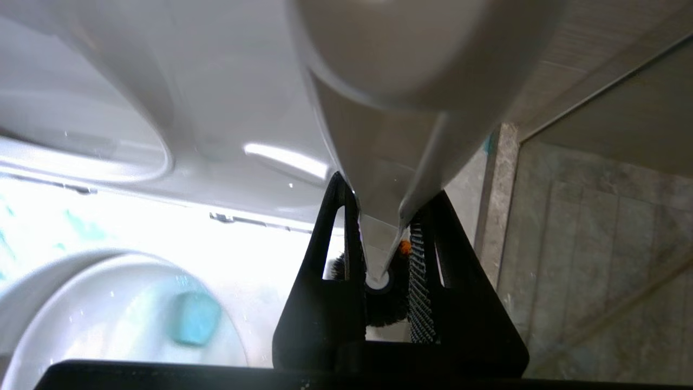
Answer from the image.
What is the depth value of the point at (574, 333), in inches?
28.0 in
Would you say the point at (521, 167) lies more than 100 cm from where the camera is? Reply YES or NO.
NO
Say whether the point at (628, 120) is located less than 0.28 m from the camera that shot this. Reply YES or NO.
NO
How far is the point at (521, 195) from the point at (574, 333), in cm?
30.1 cm
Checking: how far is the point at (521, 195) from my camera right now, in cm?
73.6 cm
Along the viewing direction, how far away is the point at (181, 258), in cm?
33.8 cm
